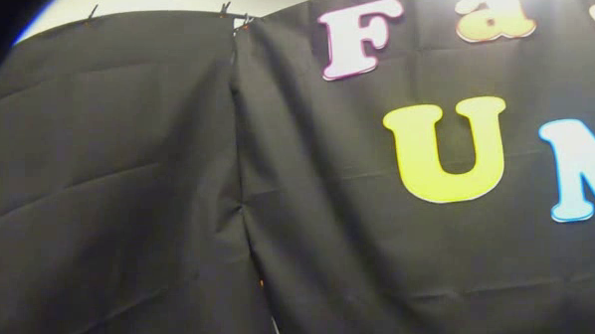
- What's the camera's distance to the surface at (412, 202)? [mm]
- About 839 mm from the camera.
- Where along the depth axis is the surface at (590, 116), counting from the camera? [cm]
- Somewhere near 58.5 cm.
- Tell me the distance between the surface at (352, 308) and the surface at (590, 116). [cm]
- About 94.5 cm.
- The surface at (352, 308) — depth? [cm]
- Looks like 89.3 cm.
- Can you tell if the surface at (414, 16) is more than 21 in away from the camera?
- Yes.
